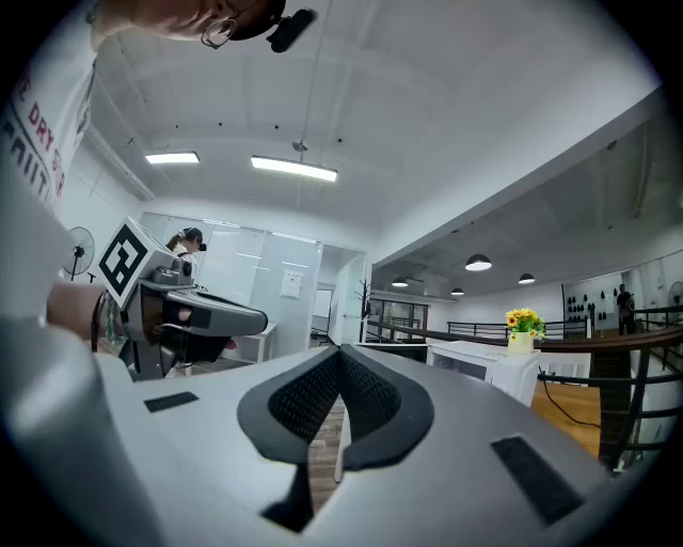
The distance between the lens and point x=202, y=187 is 2.5 meters.
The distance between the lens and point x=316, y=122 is 1.9 meters.
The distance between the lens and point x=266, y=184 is 2.8 meters.
